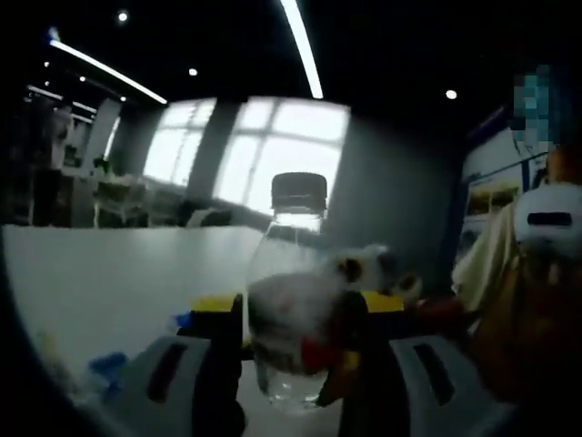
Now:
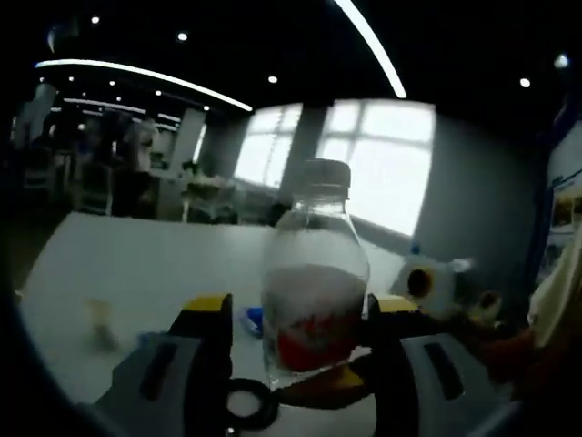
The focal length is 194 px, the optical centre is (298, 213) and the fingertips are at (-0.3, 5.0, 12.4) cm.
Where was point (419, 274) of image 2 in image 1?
[351, 263]
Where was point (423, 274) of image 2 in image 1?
[355, 263]
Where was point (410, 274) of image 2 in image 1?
[340, 264]
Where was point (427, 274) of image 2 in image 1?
[358, 263]
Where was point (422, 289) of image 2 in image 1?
[353, 276]
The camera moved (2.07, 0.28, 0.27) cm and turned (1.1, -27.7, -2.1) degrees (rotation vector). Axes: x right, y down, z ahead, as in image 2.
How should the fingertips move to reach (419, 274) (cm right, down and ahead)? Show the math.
Same point in image 1: (351, 263)
Lens distortion: too large to triangulate
Depth by eye ≈ 13.8 cm
Right of the camera ≈ 10.5 cm
Down from the camera ≈ 5.3 cm
From the fingertips = (right, down, depth) - fingertips = (10.5, 5.3, 13.8) - (-0.3, 5.0, 12.4) = (10.8, 0.3, 1.4) cm
Would the fingertips close on that exact spot? no
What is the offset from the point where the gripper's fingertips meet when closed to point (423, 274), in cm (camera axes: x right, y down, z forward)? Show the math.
Same point in image 1: (355, 263)
Lens distortion: too large to triangulate
Depth by eye ≈ 13.4 cm
Right of the camera ≈ 10.6 cm
Down from the camera ≈ 5.2 cm
From the fingertips = (right, down, depth) - fingertips = (10.6, 5.2, 13.4) - (-0.3, 5.0, 12.4) = (10.9, 0.2, 1.0) cm
Would the fingertips close on that exact spot? no
